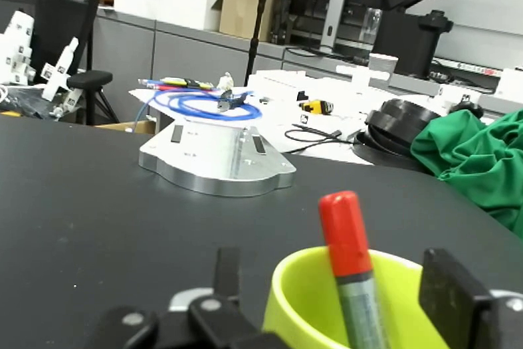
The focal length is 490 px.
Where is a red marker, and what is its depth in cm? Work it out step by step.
Location: (341, 221)
Edges: (337, 281), (372, 274)
Span in pixels = √((372 - 337)² + (281 - 274)²) = 36 px
Real span ≈ 1.5 cm
Distance from the camera = focal length · real span / span in pixels = 490 · 1.5 / 36 = 20.4 cm
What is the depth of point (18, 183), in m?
0.47
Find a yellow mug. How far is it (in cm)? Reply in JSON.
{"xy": [318, 341], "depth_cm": 16.2}
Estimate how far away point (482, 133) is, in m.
0.75
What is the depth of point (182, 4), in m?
2.68
